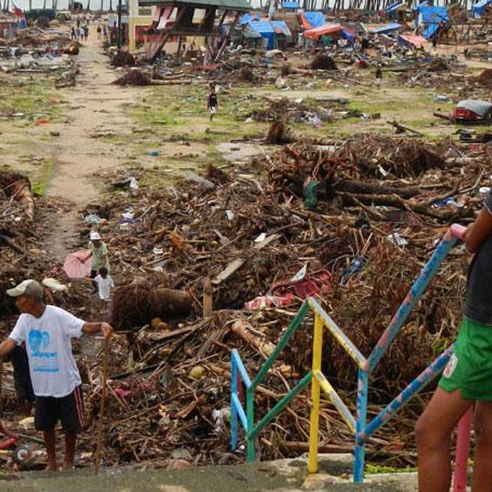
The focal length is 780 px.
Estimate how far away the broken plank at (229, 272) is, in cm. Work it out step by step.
Endpoints: (213, 284), (242, 257)
Physical span ≈ 42.0 cm
Apparent span = sqrt((242 - 213)^2 + (284 - 257)^2) = 40 px
Distance = focal length * physical span / apparent span = 780 * 42.0 / 40 = 819.0 cm
